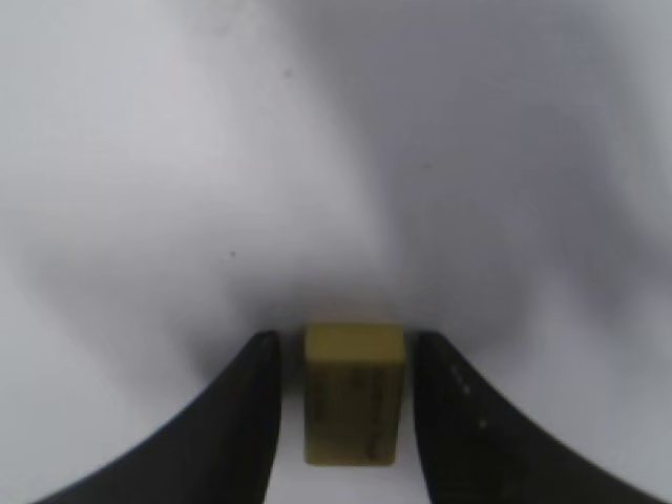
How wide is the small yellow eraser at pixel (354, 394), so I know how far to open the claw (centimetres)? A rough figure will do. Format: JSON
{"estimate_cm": 2}
